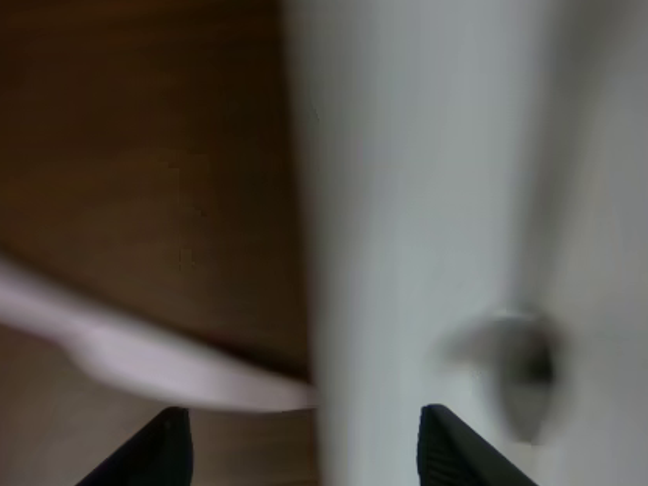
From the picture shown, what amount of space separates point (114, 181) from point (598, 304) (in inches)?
6.29

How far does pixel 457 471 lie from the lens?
0.072m

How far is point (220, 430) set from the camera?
18.4 cm

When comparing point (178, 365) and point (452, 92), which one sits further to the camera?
point (178, 365)

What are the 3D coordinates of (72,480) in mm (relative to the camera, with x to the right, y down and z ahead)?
(-98, 93, 191)

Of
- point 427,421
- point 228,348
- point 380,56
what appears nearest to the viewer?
point 427,421

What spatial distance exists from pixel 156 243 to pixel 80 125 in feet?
0.136

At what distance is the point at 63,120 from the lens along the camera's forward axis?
0.478 feet

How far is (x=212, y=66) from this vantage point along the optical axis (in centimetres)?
14.2

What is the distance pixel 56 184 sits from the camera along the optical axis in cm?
15.2

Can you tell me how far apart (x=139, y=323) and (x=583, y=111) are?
0.501 feet

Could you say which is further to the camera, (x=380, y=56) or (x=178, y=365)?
(x=178, y=365)

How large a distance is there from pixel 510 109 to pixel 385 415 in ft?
0.364

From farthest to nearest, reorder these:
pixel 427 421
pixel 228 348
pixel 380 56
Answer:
1. pixel 228 348
2. pixel 380 56
3. pixel 427 421

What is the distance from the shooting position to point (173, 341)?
17.0 centimetres

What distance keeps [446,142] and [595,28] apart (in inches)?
1.92

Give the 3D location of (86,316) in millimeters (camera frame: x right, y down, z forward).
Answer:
(-80, 25, 167)

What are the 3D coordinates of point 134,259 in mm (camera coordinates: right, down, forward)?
(-61, 5, 161)

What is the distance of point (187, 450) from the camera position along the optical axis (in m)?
0.093

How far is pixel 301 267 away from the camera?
16.3 cm

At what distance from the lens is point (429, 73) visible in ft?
0.471

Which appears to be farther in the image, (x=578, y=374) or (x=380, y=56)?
(x=578, y=374)

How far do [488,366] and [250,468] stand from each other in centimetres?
9.6
